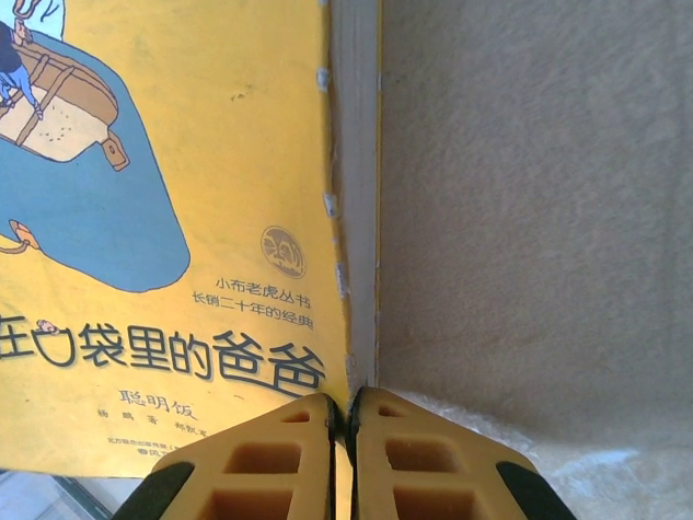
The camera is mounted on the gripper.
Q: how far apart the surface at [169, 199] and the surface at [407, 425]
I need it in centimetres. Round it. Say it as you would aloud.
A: Six centimetres
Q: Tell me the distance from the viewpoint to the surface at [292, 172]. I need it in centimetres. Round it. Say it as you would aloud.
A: Seven centimetres
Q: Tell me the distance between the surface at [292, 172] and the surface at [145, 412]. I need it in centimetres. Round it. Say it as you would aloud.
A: Eight centimetres
